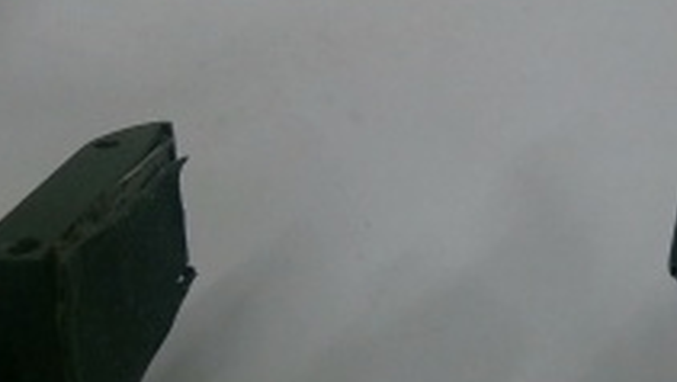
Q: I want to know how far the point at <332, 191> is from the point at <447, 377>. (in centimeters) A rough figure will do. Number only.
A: 4
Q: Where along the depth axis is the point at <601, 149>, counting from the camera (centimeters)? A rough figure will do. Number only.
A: 14
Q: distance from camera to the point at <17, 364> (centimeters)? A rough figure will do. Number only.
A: 7
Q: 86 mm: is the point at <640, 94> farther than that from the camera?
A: yes
